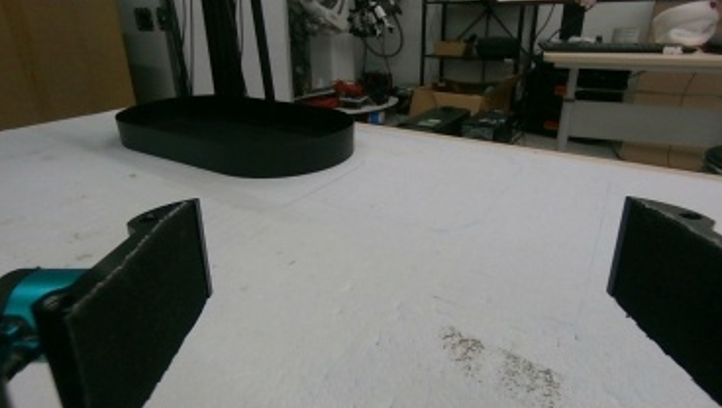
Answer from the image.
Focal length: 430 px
Q: depth from camera for the point at (430, 95)
A: 271.1cm
Q: Where along the depth axis is the point at (132, 67), counting from the camera?
A: 237.9cm
Q: How far is the point at (564, 201) from me, looking through this camera?
A: 31.7cm
